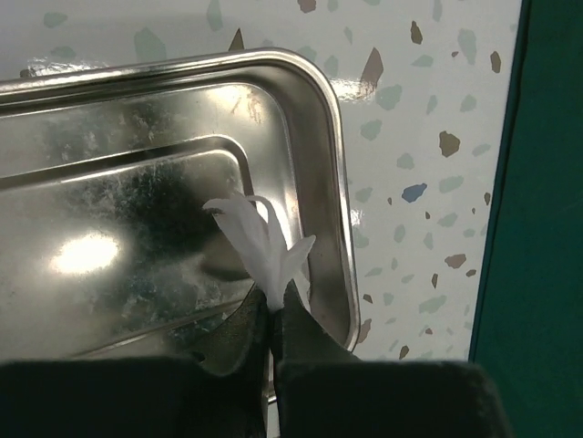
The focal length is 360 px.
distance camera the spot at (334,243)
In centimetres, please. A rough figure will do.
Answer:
17
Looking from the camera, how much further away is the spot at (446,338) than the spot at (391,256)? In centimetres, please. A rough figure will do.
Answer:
5
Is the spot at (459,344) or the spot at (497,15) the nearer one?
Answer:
spot at (497,15)
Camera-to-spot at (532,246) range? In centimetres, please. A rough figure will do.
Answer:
29
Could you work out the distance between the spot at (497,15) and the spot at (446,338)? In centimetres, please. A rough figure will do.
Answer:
23
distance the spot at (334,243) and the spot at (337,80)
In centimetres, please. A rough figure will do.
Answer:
9
